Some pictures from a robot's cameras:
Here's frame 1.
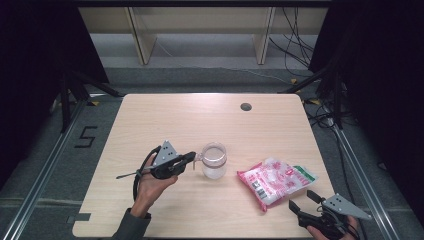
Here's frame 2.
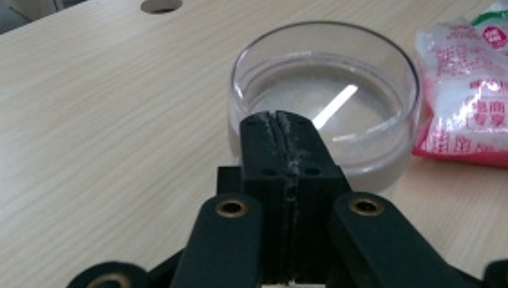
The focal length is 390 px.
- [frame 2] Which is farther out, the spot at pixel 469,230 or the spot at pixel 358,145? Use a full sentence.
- Ranking the spot at pixel 469,230 and the spot at pixel 358,145 by depth, the farther comes out as the spot at pixel 469,230.
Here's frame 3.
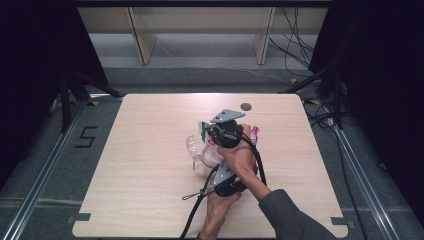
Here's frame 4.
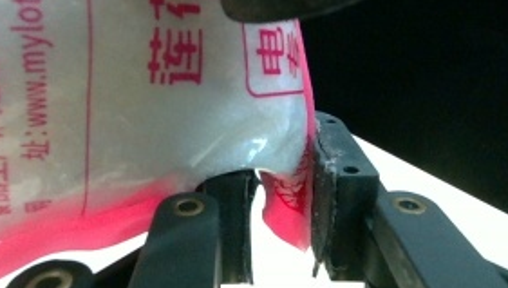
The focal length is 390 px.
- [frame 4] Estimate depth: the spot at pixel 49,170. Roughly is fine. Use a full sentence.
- From the lens, the spot at pixel 49,170 is about 7 centimeters away.
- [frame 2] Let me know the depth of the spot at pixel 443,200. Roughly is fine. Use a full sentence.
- From the lens, the spot at pixel 443,200 is about 25 centimeters away.
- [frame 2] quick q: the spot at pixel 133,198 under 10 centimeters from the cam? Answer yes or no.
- No.
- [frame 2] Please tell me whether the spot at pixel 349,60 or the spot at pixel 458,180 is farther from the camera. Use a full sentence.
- Measured from the camera, the farther of the spot at pixel 349,60 and the spot at pixel 458,180 is the spot at pixel 458,180.
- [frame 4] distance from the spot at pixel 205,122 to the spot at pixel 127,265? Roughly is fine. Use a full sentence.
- The distance separating the spot at pixel 205,122 and the spot at pixel 127,265 is roughly 3 centimeters.
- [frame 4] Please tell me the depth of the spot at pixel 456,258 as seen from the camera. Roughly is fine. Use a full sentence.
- Looking through the camera, the spot at pixel 456,258 is about 6 centimeters away.
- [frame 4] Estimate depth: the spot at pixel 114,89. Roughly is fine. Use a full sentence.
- The estimated depth of the spot at pixel 114,89 from the camera is 7 centimeters.
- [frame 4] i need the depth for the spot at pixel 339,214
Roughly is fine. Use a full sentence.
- Along the camera's viewing axis, the spot at pixel 339,214 is 8 centimeters out.
